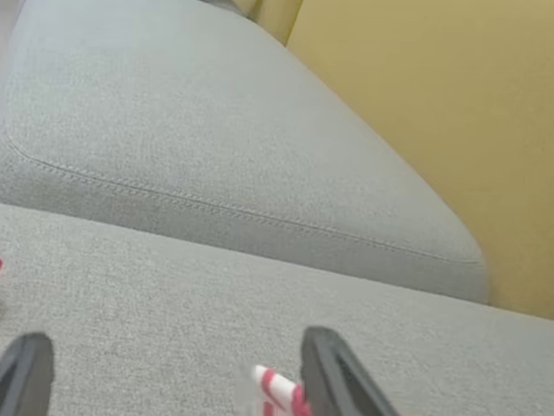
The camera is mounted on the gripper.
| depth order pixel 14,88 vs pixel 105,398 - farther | pixel 14,88 |
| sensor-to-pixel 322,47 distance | 1.43 m |
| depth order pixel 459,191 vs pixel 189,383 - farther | pixel 459,191 |
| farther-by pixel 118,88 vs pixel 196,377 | 0.41 m |
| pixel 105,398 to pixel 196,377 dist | 0.05 m |
